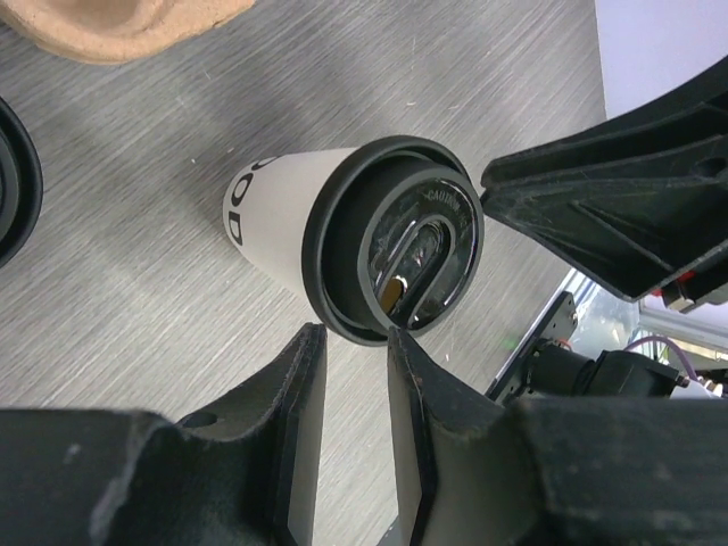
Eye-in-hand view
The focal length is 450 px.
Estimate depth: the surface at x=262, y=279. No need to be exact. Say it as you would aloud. two hundred seventy-seven millimetres
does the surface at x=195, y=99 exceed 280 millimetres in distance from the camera no
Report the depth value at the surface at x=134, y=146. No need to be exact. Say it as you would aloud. two hundred thirteen millimetres
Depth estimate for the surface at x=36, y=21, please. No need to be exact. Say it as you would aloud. one hundred thirty-four millimetres
